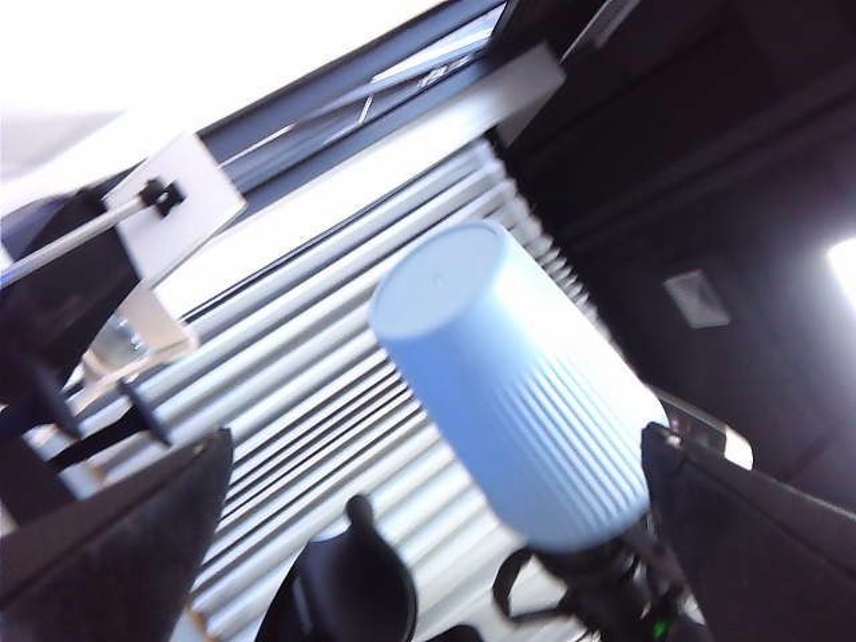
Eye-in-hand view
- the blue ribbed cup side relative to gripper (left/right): Right
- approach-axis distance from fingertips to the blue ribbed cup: 3.7 inches
